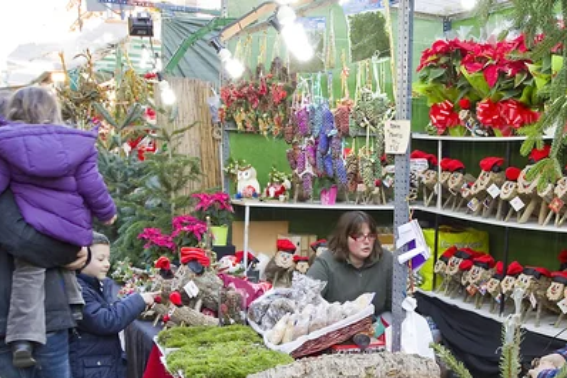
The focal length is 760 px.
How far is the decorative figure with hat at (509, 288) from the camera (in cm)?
499.2
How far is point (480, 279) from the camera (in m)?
5.38
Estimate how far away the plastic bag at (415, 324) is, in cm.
313.7
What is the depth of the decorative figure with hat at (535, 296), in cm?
475.8
